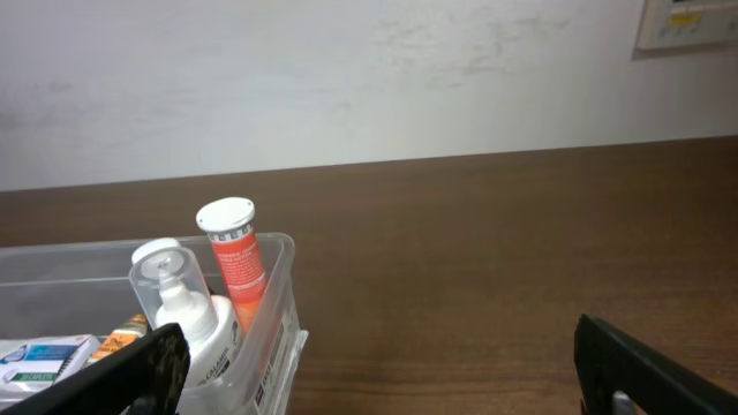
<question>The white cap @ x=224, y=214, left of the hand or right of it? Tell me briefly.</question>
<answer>From what I can see, left.</answer>
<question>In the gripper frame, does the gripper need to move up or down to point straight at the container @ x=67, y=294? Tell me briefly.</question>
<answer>Shift down.</answer>
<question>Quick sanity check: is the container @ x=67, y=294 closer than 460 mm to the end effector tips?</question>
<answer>Yes</answer>
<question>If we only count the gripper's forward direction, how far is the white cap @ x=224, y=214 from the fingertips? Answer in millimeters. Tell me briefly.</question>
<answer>Around 131 mm to go.</answer>
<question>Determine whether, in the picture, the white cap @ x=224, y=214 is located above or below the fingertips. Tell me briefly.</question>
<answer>The white cap @ x=224, y=214 appears above the fingertips in the picture.</answer>
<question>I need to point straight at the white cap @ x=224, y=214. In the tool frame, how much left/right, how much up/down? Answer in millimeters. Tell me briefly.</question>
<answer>The gripper should go 86 mm left and 28 mm down.</answer>
